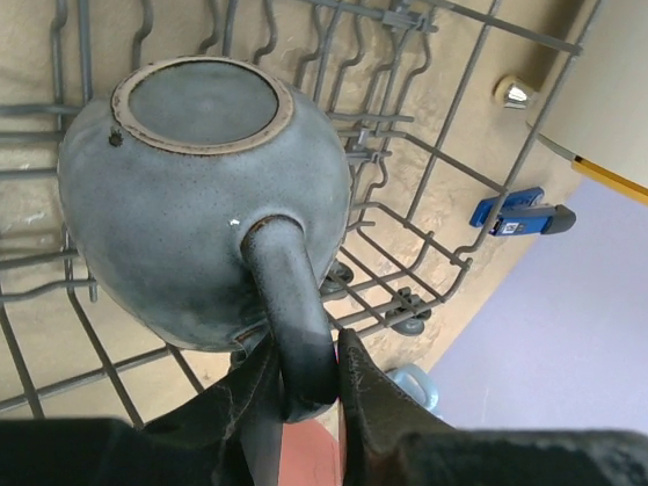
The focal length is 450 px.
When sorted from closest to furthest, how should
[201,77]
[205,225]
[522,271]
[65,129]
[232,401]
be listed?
[232,401], [205,225], [201,77], [65,129], [522,271]

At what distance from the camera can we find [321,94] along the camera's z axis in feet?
0.868

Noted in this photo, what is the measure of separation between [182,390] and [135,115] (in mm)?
266

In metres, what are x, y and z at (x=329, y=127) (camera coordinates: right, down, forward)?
(0.002, -0.039, 0.154)

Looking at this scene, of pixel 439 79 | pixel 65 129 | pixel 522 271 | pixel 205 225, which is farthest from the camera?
pixel 522 271

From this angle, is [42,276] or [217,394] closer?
[217,394]

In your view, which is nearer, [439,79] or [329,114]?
[329,114]

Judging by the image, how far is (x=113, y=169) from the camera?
123 millimetres

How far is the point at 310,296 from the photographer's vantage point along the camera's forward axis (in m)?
0.120

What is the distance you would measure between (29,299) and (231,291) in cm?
15.4

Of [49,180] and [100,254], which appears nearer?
[100,254]

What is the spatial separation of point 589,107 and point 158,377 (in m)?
0.353

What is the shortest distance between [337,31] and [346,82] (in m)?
0.031

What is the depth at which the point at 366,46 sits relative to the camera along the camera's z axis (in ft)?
0.869

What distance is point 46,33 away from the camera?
0.168 meters

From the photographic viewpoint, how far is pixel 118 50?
0.186m

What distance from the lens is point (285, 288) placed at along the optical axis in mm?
118

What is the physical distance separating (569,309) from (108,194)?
0.711 m

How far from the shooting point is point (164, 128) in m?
0.130

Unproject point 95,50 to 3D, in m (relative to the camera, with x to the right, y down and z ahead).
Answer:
(-0.090, -0.075, 0.181)

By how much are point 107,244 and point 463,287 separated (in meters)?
0.542

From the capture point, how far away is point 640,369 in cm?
61.0

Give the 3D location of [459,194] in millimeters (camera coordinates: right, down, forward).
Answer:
(135, -48, 446)
